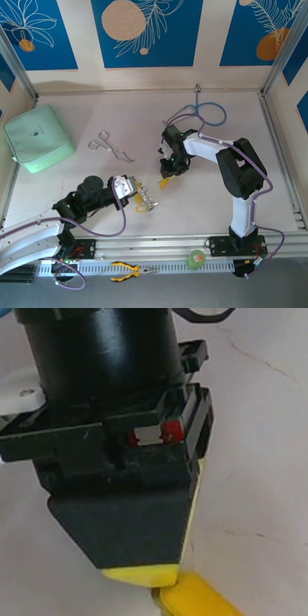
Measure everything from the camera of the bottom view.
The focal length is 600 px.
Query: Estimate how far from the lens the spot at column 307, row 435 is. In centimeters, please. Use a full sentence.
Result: The depth of the spot at column 307, row 435 is 33.5cm.
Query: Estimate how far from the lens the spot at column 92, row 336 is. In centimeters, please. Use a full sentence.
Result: The depth of the spot at column 92, row 336 is 20.6cm.
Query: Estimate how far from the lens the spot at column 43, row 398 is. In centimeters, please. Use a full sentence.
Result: The depth of the spot at column 43, row 398 is 23.2cm.
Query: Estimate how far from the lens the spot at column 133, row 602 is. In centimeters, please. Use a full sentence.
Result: The depth of the spot at column 133, row 602 is 28.5cm.
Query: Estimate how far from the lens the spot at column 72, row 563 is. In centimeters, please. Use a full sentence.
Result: The depth of the spot at column 72, row 563 is 31.4cm.
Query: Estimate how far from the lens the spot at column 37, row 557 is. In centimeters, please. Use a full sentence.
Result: The depth of the spot at column 37, row 557 is 32.3cm.
